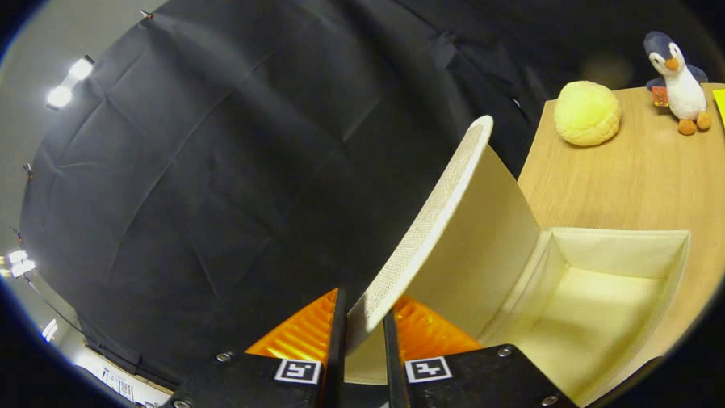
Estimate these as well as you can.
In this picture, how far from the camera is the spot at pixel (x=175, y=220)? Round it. 24 in.
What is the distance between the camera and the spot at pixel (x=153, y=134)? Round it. 22 in.
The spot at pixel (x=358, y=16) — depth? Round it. 28 in.
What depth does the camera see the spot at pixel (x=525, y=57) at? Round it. 26 in.
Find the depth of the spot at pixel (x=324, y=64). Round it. 28 in.
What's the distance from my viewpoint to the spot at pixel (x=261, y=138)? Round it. 27 in.
